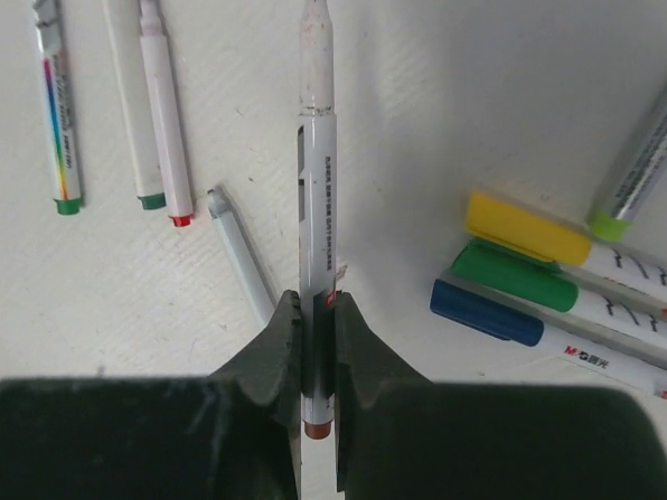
1. Quick sanity check: pixel (x=204, y=247) more than 8 cm out from the camera? Write 1 for yes and 0 for no.
1
2. How far from the camera would you say pixel (x=400, y=222) is?
16.2 cm
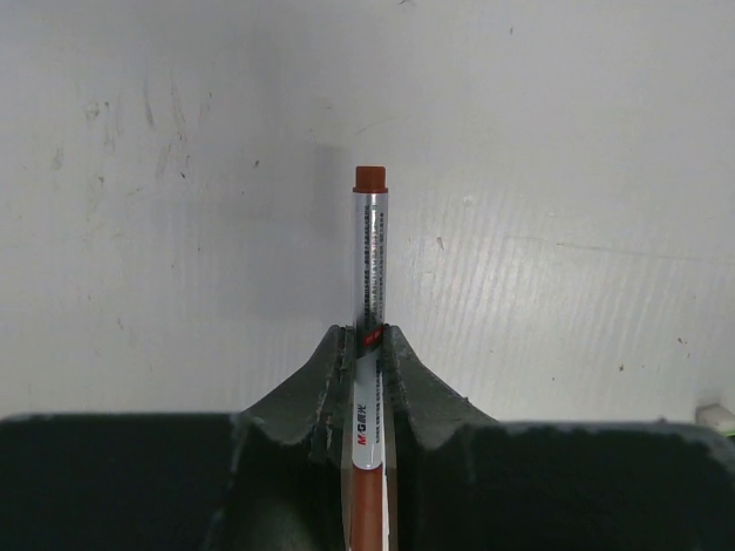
3. Quick sanity check: pixel (x=120, y=169) more than 24 cm out from the camera? Write 1 for yes and 0 for no.
0
4. How far from the camera would you say pixel (x=67, y=405) is?
18.4 cm
